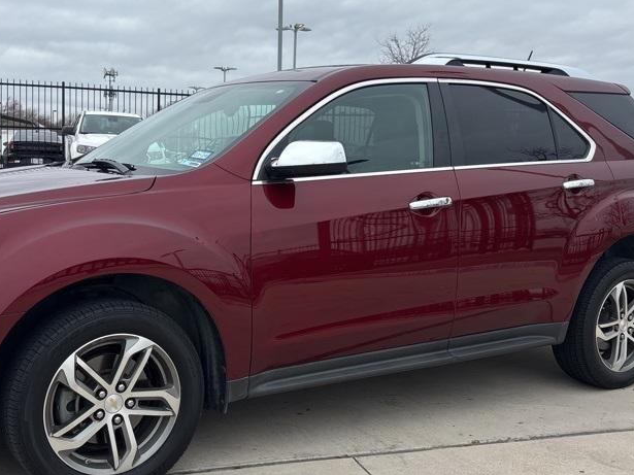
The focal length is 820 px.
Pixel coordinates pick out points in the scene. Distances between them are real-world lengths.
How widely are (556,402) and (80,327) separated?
272 centimetres

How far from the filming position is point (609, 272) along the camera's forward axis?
450 centimetres

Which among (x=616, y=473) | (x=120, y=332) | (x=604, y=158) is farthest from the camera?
(x=604, y=158)

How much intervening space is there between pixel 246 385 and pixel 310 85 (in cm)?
137

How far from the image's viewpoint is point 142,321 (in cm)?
301

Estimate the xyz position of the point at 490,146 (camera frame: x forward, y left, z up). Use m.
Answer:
(4.13, -0.86, 0.45)

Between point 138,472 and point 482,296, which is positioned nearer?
point 138,472

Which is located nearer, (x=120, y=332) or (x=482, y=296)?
(x=120, y=332)

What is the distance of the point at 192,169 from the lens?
130 inches

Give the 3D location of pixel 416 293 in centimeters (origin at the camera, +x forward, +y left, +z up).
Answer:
(376, -45, -25)

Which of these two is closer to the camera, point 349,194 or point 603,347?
point 349,194

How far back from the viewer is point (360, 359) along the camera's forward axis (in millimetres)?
3675

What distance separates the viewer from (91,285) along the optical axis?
9.99 ft

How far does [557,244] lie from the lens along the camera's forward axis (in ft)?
13.9

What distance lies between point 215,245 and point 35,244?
690 millimetres

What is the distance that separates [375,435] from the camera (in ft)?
12.7

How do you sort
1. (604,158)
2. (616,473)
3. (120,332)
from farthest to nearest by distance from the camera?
1. (604,158)
2. (616,473)
3. (120,332)

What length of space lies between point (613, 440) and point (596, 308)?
794 mm

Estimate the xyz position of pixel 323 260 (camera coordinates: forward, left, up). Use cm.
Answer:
(344, -2, -10)

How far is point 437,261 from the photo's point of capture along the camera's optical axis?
12.5 ft

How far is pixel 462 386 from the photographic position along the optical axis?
4711mm

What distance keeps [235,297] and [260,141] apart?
68cm

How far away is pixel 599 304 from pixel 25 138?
872 inches
